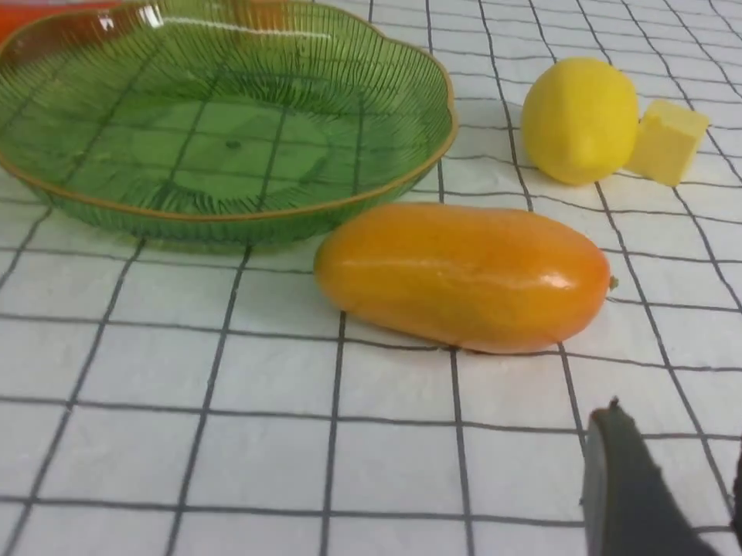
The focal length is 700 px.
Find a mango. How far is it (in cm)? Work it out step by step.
Location: (461, 273)
Endpoints: (315, 266), (609, 289)
Span in the image = √((609 - 315)² + (289 - 266)²) = 295 px
Physical span ≈ 11.6 cm
Depth = focal length · physical span / span in the image = 700 · 11.6 / 295 = 27.5 cm
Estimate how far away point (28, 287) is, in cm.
29.7
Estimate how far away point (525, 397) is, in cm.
28.1
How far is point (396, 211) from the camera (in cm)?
28.2
